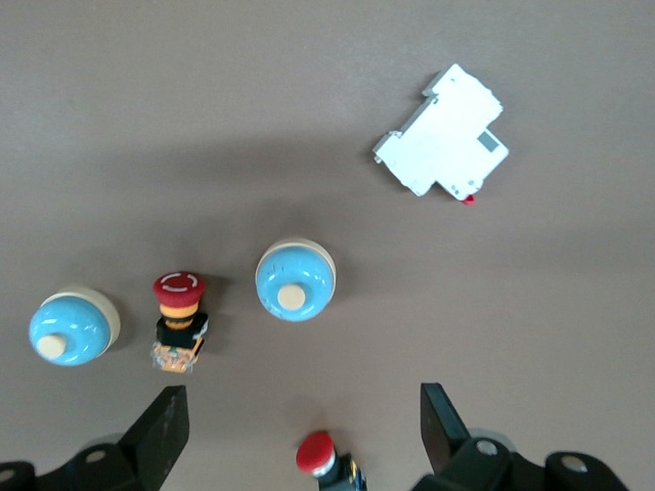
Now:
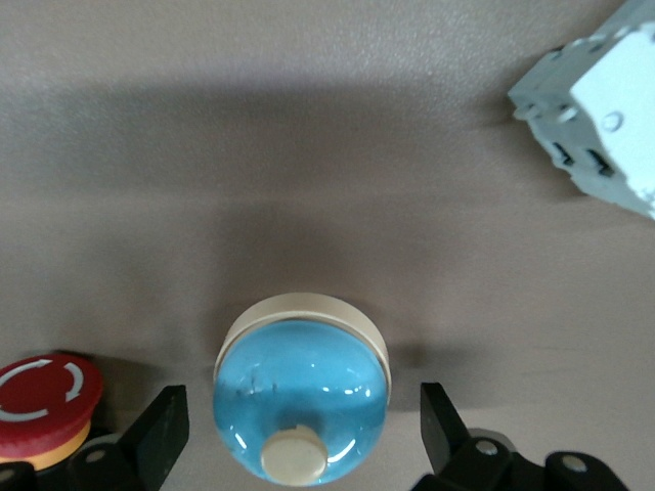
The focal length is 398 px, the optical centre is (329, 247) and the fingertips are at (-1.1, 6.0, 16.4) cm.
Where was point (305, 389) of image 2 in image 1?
[296, 271]
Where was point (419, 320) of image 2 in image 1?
[347, 249]
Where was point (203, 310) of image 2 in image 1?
[250, 248]
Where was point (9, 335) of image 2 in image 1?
[160, 263]
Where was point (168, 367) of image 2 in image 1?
[233, 278]
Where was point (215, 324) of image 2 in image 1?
[255, 255]
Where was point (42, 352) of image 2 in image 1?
[175, 271]
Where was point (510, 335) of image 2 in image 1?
[390, 254]
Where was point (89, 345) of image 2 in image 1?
[196, 268]
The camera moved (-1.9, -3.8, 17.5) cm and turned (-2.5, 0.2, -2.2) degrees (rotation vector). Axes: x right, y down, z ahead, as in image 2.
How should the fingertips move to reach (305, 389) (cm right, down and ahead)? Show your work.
In image 1: (296, 271)
Lens distortion: small
Without the rotation = (296, 271) rotated by (2.5, -0.2, 2.2) degrees = (294, 252)
Shift in y = 252 − 389 = -137 px
Pixels from centre = 252 − 247 = 5 px
Depth = (focal length × move down − pixels from centre × move ahead) ÷ shift = (398 × (-3.8) − 5 × 17.5) ÷ (-137) = (-1512.4 − 87.5) ÷ (-137) = -1599.9 ÷ (-137) = 11.7 cm
Right of the camera = (x − centre x) × depth ÷ focal length = (305 − 329) × 11.7 ÷ 398 = -0.7 cm
Down from the camera = (y − centre y) × depth ÷ focal length = (389 − 247) × 11.7 ÷ 398 = 4.2 cm
From the fingertips = (right, down, depth) − fingertips = (-0.7, 4.2, 11.7) − (-1.1, 6.0, 16.4) = (0.4, -1.8, -4.7) cm
Is that point where the fingertips would close? no
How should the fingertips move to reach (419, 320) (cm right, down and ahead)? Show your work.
In image 1: (347, 249)
Lens distortion: small
Without the rotation = (347, 249) rotated by (2.5, -0.2, 2.2) degrees = (346, 232)
Shift in y = 232 − 320 = -88 px
Pixels from centre = 232 − 247 = -15 px
Depth = (focal length × move down − pixels from centre × move ahead) ÷ shift = (398 × (-3.8) − (-15) × 17.5) ÷ (-88) = (-1512.4 − (-262.5)) ÷ (-88) = -1249.9 ÷ (-88) = 14.2 cm
Right of the camera = (x − centre x) × depth ÷ focal length = (419 − 329) × 14.2 ÷ 398 = 3.2 cm
Down from the camera = (y − centre y) × depth ÷ focal length = (320 − 247) × 14.2 ÷ 398 = 2.6 cm
From the fingertips = (right, down, depth) − fingertips = (3.2, 2.6, 14.2) − (-1.1, 6.0, 16.4) = (4.3, -3.4, -2.2) cm
Is that point where the fingertips would close? no
